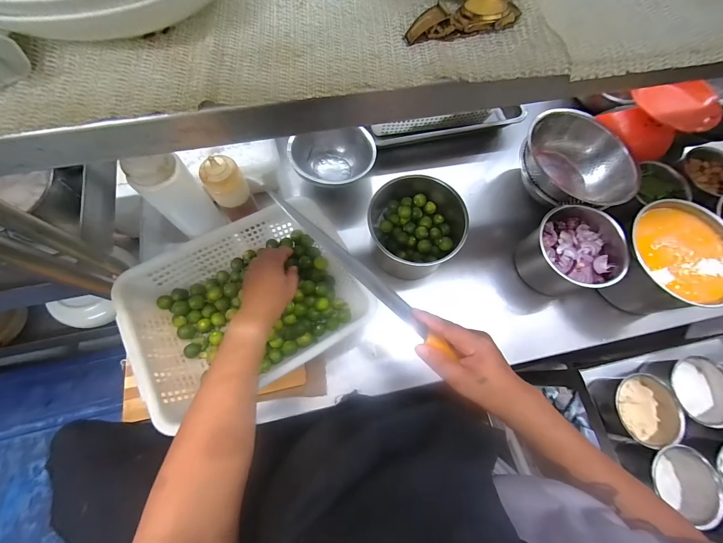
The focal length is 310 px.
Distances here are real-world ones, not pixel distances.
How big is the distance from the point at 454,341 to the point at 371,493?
169 millimetres

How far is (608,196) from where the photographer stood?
62.7 centimetres

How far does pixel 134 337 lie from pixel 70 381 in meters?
0.602

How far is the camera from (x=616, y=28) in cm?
27.2

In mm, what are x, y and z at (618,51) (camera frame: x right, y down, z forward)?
(221, -189, 264)

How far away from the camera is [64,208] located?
1.744 feet

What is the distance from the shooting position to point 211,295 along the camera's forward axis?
544 millimetres

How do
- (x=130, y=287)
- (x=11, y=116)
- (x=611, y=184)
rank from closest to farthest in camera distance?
(x=11, y=116)
(x=130, y=287)
(x=611, y=184)

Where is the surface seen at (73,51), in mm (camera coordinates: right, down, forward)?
(-224, -170, 238)

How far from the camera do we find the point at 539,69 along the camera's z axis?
255 millimetres

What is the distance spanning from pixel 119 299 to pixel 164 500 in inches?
12.15

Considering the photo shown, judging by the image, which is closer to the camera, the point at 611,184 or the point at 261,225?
the point at 261,225

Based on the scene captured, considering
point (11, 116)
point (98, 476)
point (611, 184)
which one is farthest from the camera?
point (611, 184)

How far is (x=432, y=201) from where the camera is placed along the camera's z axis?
0.619 m

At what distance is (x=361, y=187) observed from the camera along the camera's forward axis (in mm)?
735

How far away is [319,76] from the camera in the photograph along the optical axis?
0.797ft

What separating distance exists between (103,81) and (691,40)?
1.605 ft

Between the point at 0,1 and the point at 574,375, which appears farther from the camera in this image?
the point at 574,375

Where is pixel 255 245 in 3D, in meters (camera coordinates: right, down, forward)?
(-0.201, -0.048, 0.580)

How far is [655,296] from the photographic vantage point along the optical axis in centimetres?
53.3

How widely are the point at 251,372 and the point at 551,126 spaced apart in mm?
719

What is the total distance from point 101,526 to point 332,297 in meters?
0.428

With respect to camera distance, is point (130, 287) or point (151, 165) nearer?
point (151, 165)
